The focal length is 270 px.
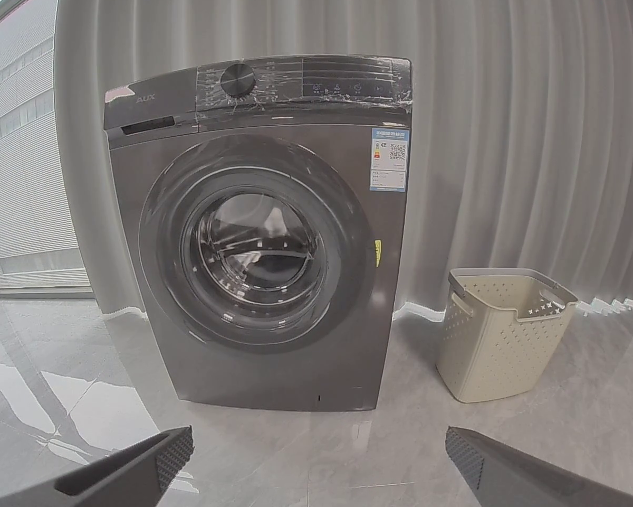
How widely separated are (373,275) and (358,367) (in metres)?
0.24

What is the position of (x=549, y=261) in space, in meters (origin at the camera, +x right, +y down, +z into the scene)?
(1.130, 0.004, 1.088)

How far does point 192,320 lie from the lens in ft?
1.94

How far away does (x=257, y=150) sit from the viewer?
0.47 metres

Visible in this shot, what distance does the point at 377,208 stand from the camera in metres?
0.50

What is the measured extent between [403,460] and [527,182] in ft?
3.81

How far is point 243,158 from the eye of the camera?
479 millimetres

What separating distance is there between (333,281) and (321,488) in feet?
1.55

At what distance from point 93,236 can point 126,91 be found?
3.052 ft

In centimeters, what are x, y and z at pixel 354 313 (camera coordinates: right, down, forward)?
(8.2, 12.8, 57.3)

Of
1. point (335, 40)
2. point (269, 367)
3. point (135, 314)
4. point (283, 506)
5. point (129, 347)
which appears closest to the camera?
point (283, 506)

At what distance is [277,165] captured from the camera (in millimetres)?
483

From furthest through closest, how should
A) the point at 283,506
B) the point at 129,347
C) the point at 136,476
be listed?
the point at 129,347 > the point at 283,506 > the point at 136,476

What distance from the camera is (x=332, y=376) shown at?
63.4 cm

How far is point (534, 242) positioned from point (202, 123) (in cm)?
136.7

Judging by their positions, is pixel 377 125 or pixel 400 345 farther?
pixel 400 345

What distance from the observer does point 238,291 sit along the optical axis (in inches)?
23.80

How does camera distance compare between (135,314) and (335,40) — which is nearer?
(335,40)

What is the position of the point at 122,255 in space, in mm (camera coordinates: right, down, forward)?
(-877, -14, 1089)

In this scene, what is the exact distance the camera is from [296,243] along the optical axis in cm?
56.0

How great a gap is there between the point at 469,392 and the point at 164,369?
3.319ft

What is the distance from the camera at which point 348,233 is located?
1.709 ft

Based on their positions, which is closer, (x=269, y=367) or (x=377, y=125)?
(x=377, y=125)
